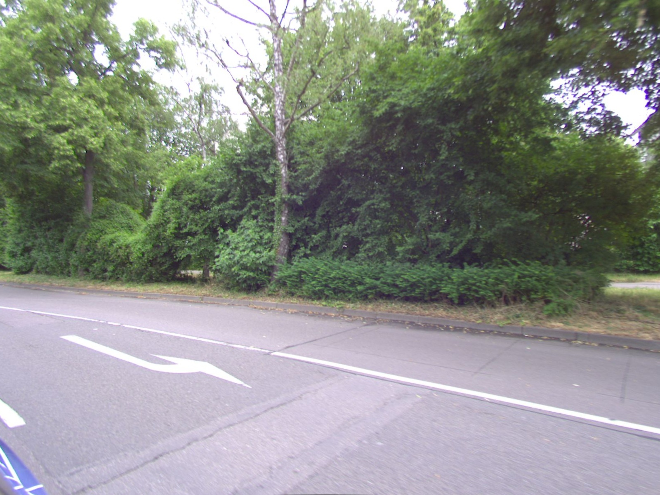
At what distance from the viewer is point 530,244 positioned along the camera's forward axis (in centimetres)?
1007

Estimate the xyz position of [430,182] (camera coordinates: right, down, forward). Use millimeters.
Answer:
(2488, -1559, 10175)

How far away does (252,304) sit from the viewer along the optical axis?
1134cm

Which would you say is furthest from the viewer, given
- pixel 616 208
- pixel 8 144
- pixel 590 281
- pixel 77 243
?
pixel 77 243

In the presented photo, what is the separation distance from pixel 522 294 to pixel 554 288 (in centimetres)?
57

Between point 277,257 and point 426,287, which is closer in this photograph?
point 426,287

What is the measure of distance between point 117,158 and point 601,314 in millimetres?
16605

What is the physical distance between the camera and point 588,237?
908 centimetres

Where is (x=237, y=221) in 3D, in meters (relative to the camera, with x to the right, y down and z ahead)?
(-3.35, -0.90, 14.90)

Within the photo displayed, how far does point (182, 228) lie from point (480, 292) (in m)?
10.4

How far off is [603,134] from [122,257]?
15.6 m

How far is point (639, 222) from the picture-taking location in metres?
9.46

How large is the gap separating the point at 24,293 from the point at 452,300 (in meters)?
16.6

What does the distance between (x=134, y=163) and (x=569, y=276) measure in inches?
780

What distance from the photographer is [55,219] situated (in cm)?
1990

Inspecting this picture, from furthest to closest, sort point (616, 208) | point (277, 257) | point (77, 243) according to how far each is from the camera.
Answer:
point (77, 243)
point (277, 257)
point (616, 208)

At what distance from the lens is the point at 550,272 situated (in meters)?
7.77

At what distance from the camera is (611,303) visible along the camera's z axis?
8423mm

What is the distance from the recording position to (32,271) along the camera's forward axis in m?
22.3

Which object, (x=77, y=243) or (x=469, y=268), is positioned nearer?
(x=469, y=268)

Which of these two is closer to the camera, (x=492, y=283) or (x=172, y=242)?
(x=492, y=283)

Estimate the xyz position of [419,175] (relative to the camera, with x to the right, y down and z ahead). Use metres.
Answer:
(2.09, -1.65, 9.64)

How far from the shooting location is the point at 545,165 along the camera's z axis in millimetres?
8328
